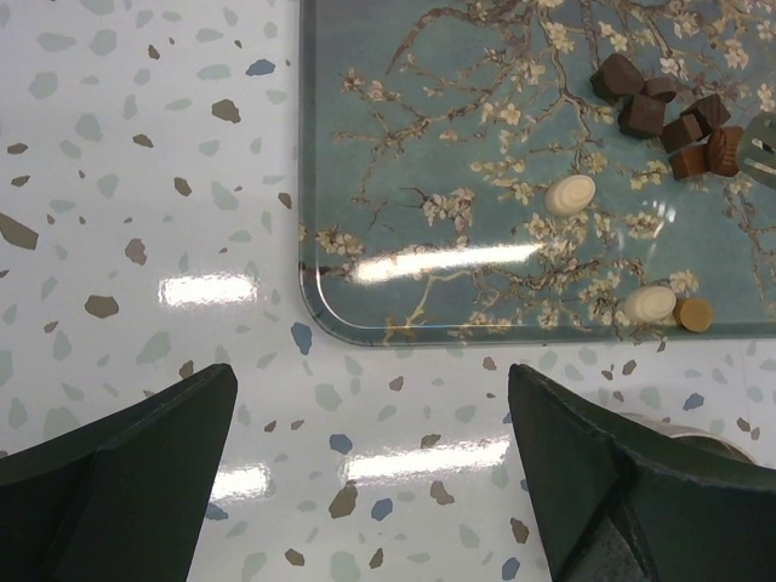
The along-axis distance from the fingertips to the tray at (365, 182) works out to 0.188 m.
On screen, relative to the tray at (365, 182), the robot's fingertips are lower.
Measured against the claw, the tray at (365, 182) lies left.
